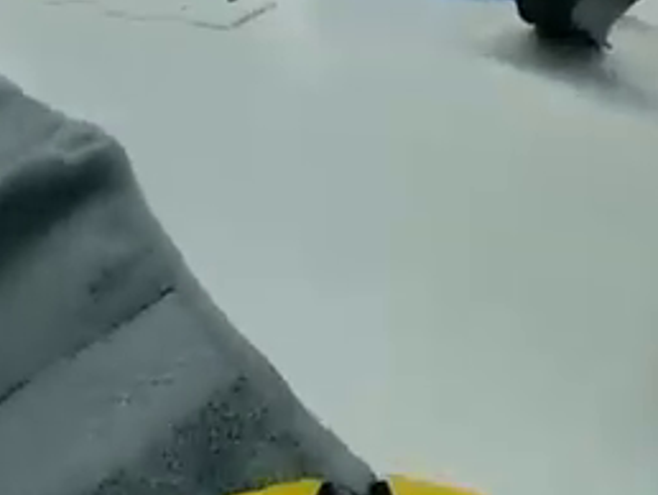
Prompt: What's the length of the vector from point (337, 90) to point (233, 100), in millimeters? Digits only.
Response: 53

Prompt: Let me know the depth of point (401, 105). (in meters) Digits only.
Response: 0.254

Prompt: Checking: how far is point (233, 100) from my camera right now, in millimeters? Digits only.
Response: 261

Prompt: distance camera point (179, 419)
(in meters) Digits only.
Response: 0.138

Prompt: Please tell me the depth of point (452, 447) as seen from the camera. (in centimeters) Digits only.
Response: 13.4

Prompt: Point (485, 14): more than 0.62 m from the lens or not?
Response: No

